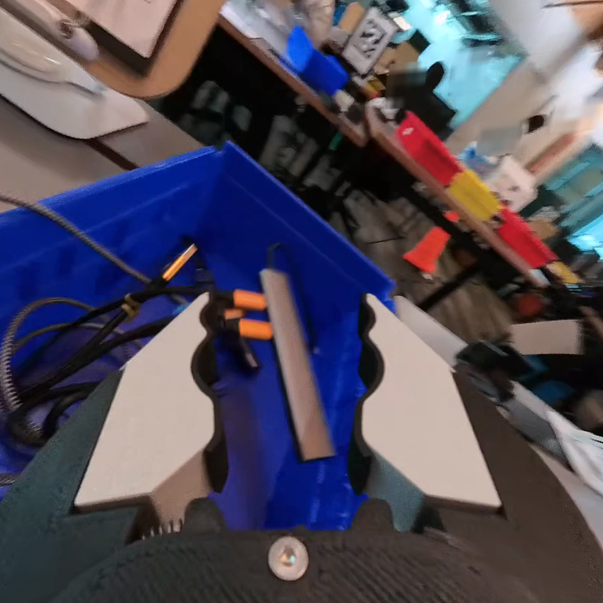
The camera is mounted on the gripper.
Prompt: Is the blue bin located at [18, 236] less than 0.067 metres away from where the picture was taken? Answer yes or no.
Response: no

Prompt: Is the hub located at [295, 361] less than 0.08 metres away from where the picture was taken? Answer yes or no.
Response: no

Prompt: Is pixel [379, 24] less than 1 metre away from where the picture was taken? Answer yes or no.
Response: no

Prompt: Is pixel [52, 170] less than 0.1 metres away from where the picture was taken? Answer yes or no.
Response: no

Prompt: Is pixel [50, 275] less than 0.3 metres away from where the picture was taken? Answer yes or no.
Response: yes

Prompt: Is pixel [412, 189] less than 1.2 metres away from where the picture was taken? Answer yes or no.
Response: no

